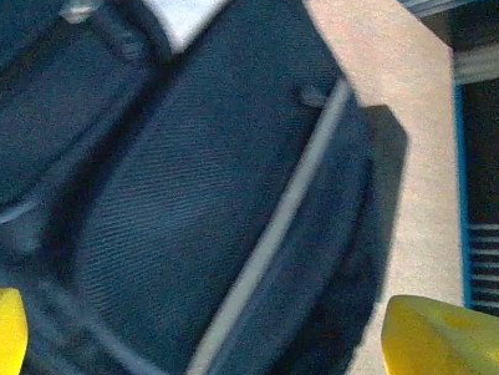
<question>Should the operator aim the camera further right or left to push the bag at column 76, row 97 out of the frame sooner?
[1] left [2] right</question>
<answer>[2] right</answer>
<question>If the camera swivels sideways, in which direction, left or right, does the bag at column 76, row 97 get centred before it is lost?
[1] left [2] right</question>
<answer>[1] left</answer>
